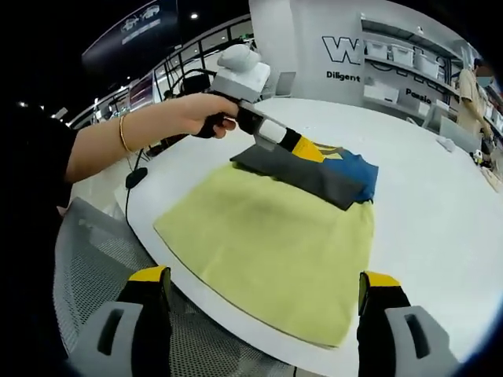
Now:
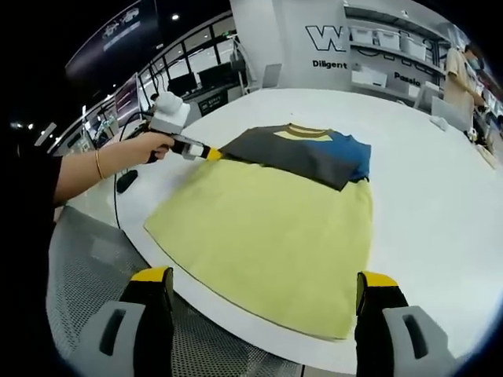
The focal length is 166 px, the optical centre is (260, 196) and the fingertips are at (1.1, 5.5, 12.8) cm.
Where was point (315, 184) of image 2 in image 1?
[322, 201]
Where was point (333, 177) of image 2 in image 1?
[340, 197]
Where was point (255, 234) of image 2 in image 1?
[262, 245]
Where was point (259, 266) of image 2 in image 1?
[266, 276]
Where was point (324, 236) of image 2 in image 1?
[326, 253]
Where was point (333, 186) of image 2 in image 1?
[339, 205]
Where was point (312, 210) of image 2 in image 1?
[317, 227]
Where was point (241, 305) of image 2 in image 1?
[247, 311]
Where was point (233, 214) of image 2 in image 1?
[242, 223]
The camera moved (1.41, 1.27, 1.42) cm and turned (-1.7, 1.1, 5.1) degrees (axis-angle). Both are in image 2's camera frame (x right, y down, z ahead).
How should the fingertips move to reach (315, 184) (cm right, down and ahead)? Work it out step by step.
Match in image 1: (322, 201)
Lens distortion: small
Corrected for the turn = (322, 201) rotated by (1.7, -1.1, -5.1) degrees = (318, 191)
Parallax in y = 191 − 184 = 7 px, too small to triangulate
Depth ≈ 26.9 cm
Right of the camera ≈ 9.3 cm
Down from the camera ≈ -2.1 cm
Offset = (right, down, depth) − fingertips = (9.3, -2.1, 26.9) − (1.1, 5.5, 12.8) = (8.2, -7.6, 14.1) cm
Would closing now pinch that exact spot? no
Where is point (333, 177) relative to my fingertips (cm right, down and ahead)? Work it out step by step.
Match in image 1: (340, 197)
Lens distortion: small
Corrected for the turn = (340, 197) rotated by (1.7, -1.1, -5.1) degrees = (336, 185)
Parallax in y = 185 − 177 = 8 px, too small to triangulate
Depth ≈ 26.6 cm
Right of the camera ≈ 12.6 cm
Down from the camera ≈ -3.2 cm
Offset = (right, down, depth) − fingertips = (12.6, -3.2, 26.6) − (1.1, 5.5, 12.8) = (11.5, -8.7, 13.8) cm
Would closing now pinch that exact spot? no
